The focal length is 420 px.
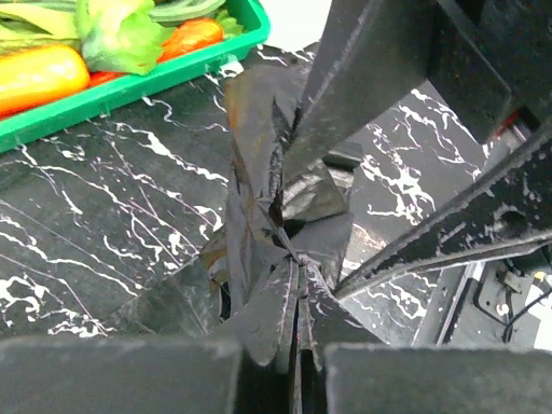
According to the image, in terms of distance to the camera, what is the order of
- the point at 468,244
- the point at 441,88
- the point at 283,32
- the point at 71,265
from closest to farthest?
1. the point at 468,244
2. the point at 441,88
3. the point at 71,265
4. the point at 283,32

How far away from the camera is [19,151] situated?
0.409m

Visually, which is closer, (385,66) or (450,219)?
(450,219)

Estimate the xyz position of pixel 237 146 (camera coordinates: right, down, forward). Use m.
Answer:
(-0.014, -0.022, 0.156)

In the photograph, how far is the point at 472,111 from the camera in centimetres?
14.6

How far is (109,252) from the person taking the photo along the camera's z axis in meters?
0.409

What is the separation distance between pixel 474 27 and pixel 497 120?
3.0cm

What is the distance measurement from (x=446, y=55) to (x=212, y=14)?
0.381 m

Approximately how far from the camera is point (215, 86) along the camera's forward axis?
0.480 m

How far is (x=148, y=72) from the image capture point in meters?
0.396

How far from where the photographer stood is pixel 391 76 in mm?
151

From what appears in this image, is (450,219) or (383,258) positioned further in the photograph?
(383,258)

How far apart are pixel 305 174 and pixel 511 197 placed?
98 millimetres

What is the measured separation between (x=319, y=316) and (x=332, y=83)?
0.254 feet

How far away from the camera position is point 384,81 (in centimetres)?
15.2

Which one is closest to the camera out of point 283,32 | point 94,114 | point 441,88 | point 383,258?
point 383,258

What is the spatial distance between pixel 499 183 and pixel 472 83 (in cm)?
5.1

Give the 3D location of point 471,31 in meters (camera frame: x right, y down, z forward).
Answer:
(0.059, -0.053, 0.123)

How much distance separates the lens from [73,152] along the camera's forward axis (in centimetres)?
42.2

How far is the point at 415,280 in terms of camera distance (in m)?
0.494

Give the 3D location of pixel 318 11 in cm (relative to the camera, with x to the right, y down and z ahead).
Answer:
(4.8, -21.8, 46.7)

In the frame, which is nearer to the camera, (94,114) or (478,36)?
(478,36)

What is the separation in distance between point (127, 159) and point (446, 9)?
0.369 metres
